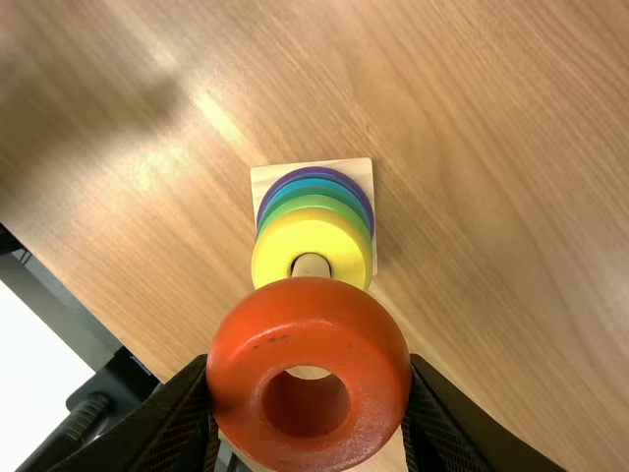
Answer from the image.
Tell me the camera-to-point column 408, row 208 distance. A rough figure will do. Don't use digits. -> twenty-eight centimetres
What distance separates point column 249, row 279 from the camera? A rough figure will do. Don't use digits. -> twenty-nine centimetres
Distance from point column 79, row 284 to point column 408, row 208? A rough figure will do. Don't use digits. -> twenty-six centimetres
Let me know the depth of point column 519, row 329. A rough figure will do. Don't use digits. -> thirty centimetres
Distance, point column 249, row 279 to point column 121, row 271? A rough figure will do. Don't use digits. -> ten centimetres
